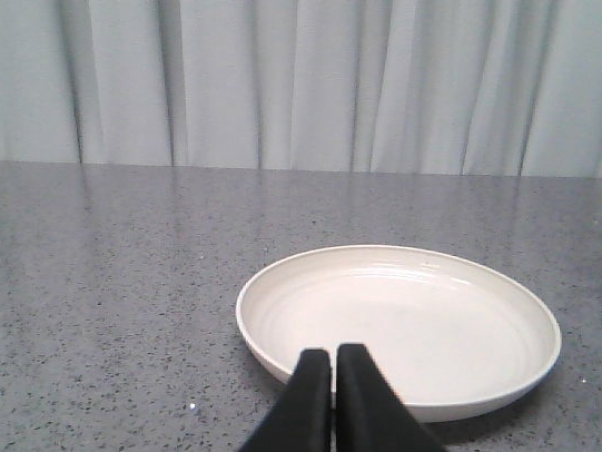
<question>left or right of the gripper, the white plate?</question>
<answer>Right.</answer>
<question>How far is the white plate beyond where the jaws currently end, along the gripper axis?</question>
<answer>~0.208 metres.</answer>
